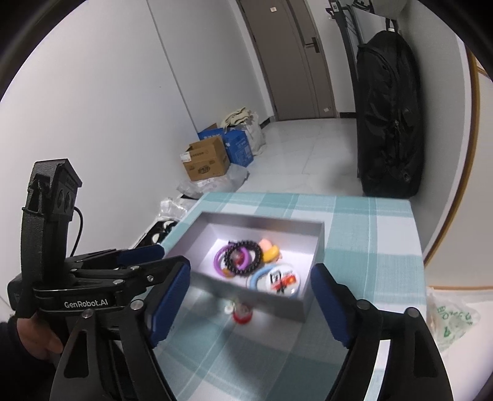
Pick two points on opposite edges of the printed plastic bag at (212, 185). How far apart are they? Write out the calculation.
Real size ≈ 45.8 cm
Opposite edges: (185, 195), (248, 172)
Size in the image = √((248 − 185)² + (195 − 172)²) = 67 px
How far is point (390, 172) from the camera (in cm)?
33.8
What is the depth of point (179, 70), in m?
1.042
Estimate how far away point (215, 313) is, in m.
0.213
